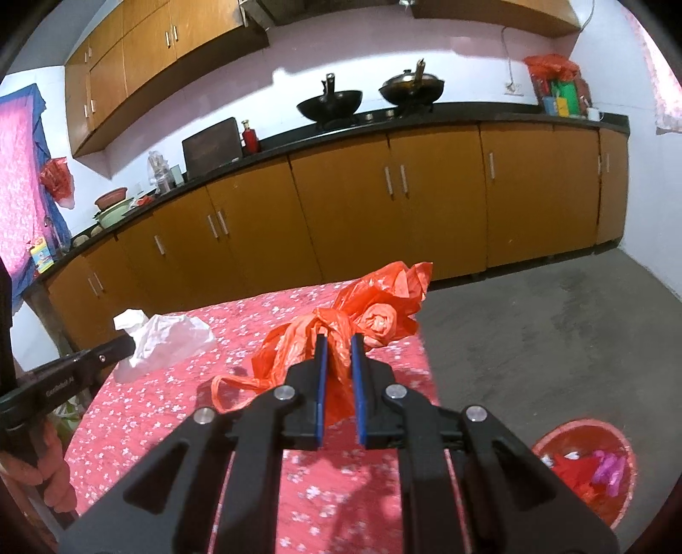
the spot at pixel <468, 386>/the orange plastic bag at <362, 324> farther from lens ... the spot at pixel <468, 386>
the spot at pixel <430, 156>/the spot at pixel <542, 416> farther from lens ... the spot at pixel <430, 156>
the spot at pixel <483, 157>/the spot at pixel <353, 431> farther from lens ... the spot at pixel <483, 157>
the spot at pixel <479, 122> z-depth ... 0.769 metres
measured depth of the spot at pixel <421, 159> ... 0.871 metres
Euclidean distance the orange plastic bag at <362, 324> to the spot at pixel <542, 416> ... 0.784 metres
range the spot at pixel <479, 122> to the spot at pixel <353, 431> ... 1.067 metres
